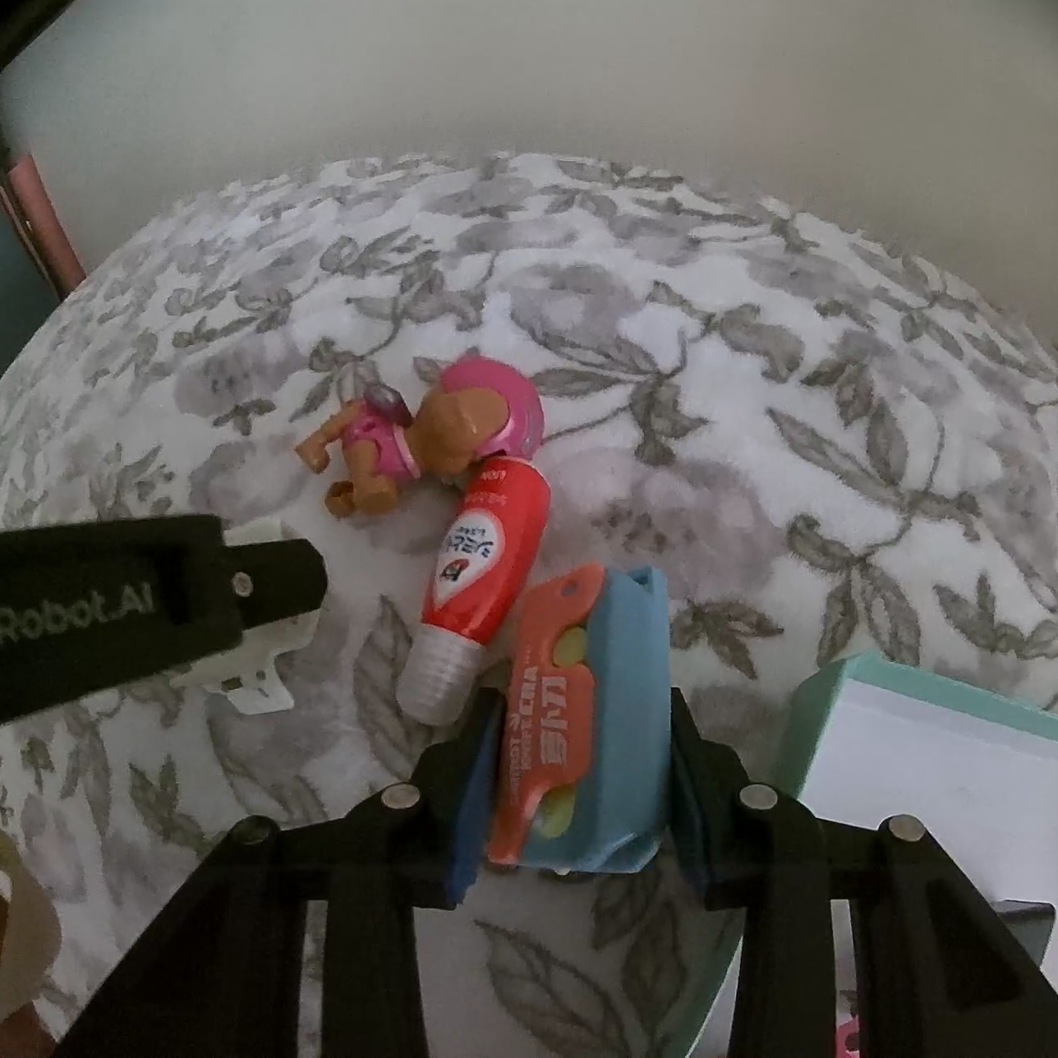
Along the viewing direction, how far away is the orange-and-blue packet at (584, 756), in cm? Roughly 9.3 cm.
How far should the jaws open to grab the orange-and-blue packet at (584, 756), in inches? My estimate is 1.4 in.
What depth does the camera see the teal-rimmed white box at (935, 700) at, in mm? Somewhere near 107 mm.
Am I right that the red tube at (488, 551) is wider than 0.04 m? nope
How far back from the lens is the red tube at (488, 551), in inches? 5.1 in.
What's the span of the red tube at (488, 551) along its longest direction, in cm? It comes to about 7.5 cm.
